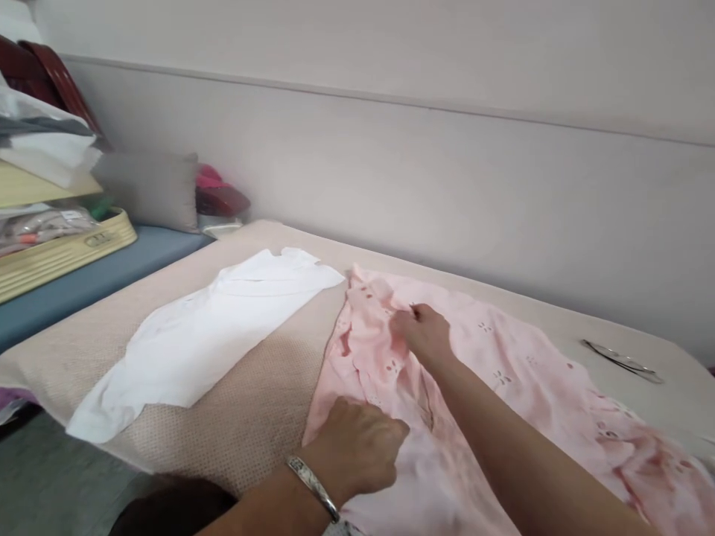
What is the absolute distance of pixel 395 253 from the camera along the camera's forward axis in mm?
874

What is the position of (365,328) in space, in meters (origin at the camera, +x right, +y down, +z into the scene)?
(0.010, 0.156, 0.482)

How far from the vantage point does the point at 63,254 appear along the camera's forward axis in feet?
1.086

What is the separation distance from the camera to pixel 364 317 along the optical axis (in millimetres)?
509

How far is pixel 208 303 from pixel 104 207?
0.488m

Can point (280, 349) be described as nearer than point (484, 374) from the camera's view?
Yes

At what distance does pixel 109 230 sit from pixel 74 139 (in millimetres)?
244

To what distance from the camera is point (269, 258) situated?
604mm

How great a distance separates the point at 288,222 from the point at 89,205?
57.5cm

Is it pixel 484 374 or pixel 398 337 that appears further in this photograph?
pixel 484 374

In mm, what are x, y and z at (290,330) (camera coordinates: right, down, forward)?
(-133, 169, 458)

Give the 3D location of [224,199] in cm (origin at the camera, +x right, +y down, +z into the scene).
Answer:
(-44.2, -31.7, 71.2)

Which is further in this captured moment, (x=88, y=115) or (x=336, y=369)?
(x=88, y=115)

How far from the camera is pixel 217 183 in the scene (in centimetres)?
70.5

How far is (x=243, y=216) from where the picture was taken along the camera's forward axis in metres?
0.792

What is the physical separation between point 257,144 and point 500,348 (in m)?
0.922

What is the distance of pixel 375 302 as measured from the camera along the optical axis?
524mm

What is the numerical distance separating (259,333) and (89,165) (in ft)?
1.860

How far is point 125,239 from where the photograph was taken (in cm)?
47.1

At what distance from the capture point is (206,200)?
693mm

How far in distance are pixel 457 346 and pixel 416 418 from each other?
24.7cm
